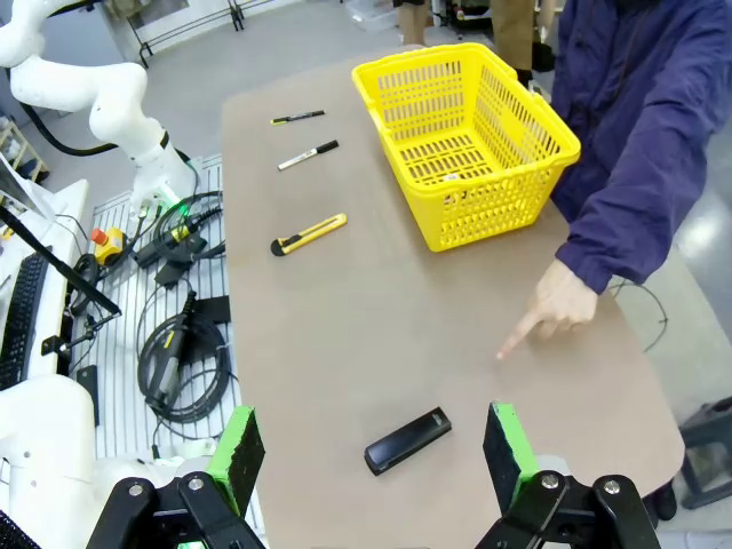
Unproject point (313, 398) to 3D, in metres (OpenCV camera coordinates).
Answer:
(-0.061, 0.165, 0.605)

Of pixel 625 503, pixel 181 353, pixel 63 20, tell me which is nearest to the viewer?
pixel 625 503

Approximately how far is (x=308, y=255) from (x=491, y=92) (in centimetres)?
44.4

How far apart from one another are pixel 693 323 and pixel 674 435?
3.852ft

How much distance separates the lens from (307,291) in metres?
0.71

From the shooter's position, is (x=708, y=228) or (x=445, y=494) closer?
(x=445, y=494)

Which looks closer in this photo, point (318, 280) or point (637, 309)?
point (318, 280)

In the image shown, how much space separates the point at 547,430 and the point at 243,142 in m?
0.89

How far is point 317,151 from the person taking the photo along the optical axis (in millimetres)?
844

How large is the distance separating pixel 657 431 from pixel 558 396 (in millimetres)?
155

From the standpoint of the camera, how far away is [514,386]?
0.53 m

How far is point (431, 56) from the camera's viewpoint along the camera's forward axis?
2.139ft

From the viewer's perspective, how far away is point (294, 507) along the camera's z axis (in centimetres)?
52.6

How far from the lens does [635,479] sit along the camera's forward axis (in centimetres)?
41.0

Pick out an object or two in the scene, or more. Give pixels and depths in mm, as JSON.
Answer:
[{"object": "black stapler", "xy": [408, 442], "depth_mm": 496}]

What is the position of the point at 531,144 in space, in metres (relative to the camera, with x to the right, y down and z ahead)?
(0.280, -0.227, 0.597)

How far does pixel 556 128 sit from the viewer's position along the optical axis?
0.52m

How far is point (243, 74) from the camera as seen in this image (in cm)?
256.7
